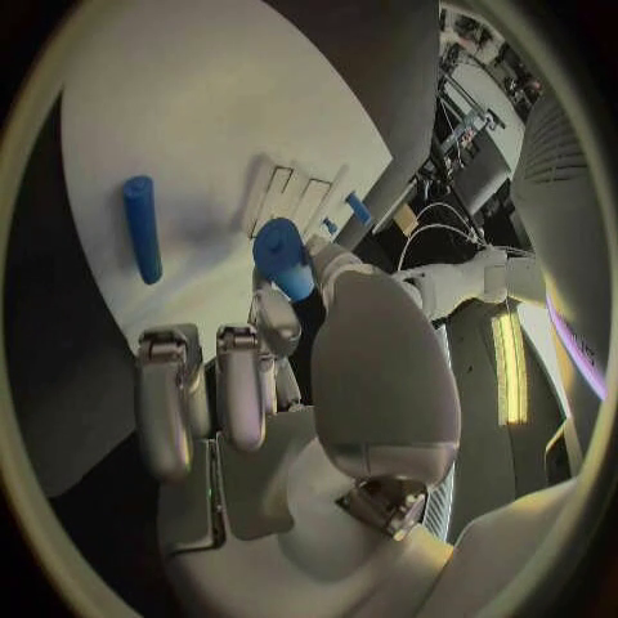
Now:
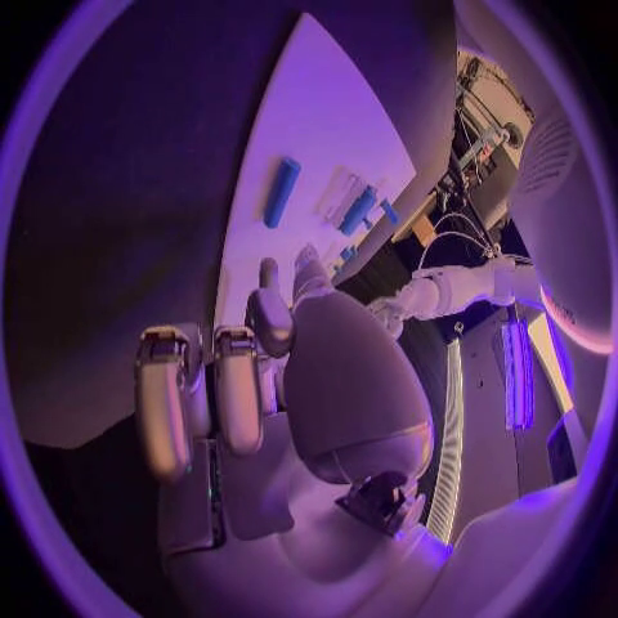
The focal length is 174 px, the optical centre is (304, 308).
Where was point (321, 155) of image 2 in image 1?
[211, 153]
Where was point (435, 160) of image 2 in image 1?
[416, 143]
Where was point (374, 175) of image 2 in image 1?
[329, 166]
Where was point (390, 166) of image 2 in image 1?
[354, 151]
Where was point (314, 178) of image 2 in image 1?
[214, 190]
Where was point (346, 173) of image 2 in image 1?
[272, 169]
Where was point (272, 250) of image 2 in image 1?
[189, 294]
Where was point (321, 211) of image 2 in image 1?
[247, 231]
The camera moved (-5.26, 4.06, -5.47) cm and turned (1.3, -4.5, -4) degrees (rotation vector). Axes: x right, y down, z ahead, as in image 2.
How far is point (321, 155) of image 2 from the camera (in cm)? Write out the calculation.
In image 1: (211, 153)
Lens distortion: too large to triangulate
Estimated depth ≈ 12.9 cm
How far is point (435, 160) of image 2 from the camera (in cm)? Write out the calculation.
In image 1: (416, 143)
Lens distortion: too large to triangulate
Estimated depth ≈ 31.2 cm
